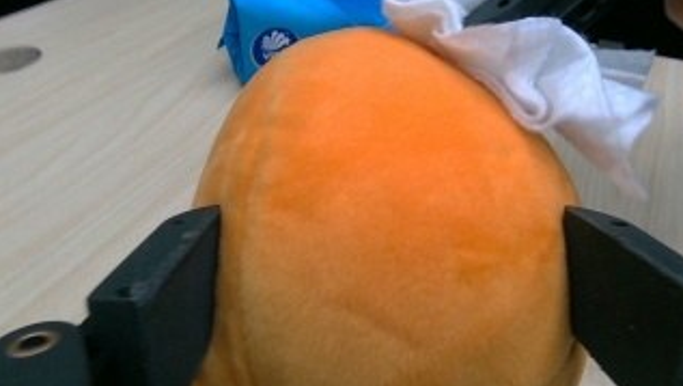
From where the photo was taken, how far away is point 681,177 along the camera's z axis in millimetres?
264

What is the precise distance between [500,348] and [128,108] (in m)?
0.309

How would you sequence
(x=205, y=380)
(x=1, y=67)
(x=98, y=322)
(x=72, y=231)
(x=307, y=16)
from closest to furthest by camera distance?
(x=98, y=322) → (x=205, y=380) → (x=72, y=231) → (x=307, y=16) → (x=1, y=67)

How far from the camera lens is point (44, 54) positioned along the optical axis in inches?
15.16

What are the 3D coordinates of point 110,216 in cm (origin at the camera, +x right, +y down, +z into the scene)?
(-11.9, 1.2, 24.2)

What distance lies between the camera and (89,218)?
0.241 metres

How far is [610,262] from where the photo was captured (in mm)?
77

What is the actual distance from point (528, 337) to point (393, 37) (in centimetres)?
6.5

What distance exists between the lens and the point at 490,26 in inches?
4.07

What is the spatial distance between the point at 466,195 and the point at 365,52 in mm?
36

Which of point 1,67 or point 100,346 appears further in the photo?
point 1,67

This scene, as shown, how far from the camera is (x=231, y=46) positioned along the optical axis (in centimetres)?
32.3

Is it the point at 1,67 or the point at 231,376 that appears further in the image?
the point at 1,67

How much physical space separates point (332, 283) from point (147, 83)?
1.051 feet

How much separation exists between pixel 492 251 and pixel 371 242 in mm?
21

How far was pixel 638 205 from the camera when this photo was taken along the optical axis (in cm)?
24.6

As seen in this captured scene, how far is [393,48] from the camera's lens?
0.097m

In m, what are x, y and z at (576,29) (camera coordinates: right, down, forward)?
(0.058, -0.041, 0.116)

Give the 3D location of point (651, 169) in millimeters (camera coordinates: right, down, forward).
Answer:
(182, -14, 269)

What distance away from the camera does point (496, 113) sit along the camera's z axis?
92 millimetres

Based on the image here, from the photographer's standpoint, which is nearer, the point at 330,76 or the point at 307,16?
the point at 330,76

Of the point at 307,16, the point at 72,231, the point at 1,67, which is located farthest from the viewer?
the point at 1,67
